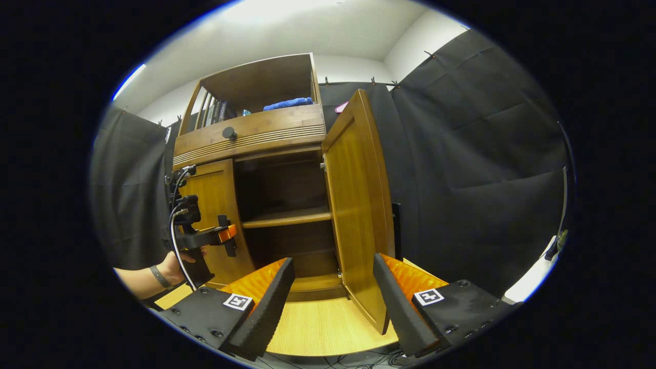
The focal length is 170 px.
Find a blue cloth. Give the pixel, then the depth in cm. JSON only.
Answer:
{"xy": [287, 103], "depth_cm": 47.2}

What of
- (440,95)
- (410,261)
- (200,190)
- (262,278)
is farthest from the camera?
(410,261)

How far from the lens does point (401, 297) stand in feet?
0.229

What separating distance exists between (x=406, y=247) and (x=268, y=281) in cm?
111.5

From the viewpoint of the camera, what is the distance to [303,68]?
55.4cm

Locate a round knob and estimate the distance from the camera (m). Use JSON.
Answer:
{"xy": [229, 132], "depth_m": 0.381}

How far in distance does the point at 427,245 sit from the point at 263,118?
1197mm

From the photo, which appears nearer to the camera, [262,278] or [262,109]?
[262,278]

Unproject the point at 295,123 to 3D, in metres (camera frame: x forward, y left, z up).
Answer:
(0.444, 0.099, 0.218)

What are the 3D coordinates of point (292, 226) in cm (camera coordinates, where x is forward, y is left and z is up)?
(79.7, 18.8, -21.9)

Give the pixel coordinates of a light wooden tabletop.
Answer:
[317, 328]

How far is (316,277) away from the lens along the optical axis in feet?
1.848

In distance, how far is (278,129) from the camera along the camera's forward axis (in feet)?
1.432

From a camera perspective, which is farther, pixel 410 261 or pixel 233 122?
pixel 410 261

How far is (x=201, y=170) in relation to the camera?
15.65 inches

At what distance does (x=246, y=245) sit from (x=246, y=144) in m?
0.343

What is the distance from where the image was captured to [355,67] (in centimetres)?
105.3

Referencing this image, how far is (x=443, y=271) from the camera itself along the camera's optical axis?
0.726 metres

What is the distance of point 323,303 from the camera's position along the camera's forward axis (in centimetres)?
45.8

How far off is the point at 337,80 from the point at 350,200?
1.223 meters
